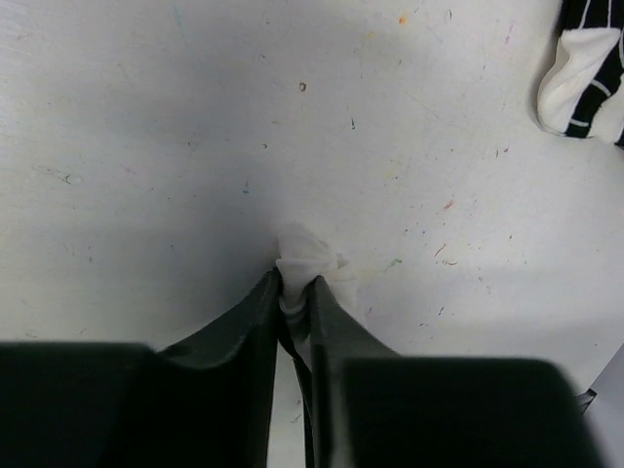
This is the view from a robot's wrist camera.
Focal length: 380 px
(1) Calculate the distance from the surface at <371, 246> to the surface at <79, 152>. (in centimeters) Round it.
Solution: Around 12 centimeters.
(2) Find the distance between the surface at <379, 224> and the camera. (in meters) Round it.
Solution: Close to 0.18 meters.
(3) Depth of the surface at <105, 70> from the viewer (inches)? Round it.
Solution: About 4 inches from the camera.
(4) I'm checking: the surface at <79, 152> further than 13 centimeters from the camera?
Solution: No.
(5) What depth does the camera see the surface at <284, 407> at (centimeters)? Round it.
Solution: I'd estimate 21 centimeters.
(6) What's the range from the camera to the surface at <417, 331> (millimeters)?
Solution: Estimated at 238 millimeters.
